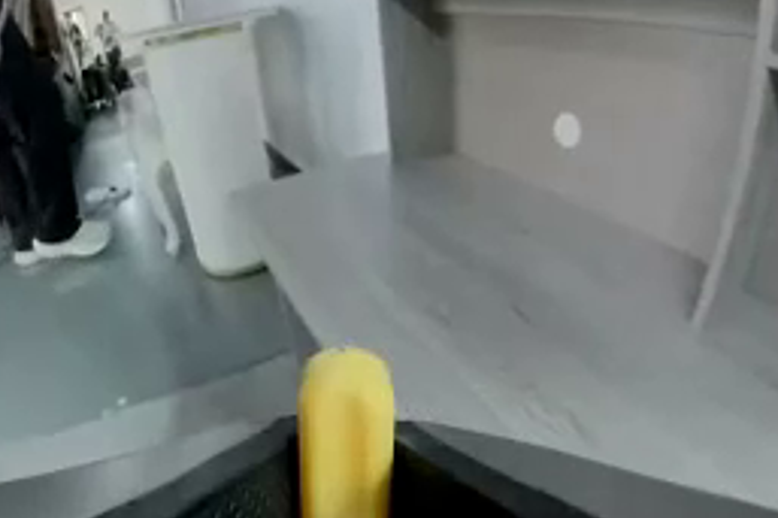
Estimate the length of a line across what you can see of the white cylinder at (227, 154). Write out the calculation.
Physical size: about 71.6 cm
Edges: (203, 23), (249, 271)
Size in pixels = sqrt((249 - 203)^2 + (271 - 23)^2) = 252 px
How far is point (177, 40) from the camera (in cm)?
108.2
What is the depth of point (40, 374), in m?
1.016
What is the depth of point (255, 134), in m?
1.307
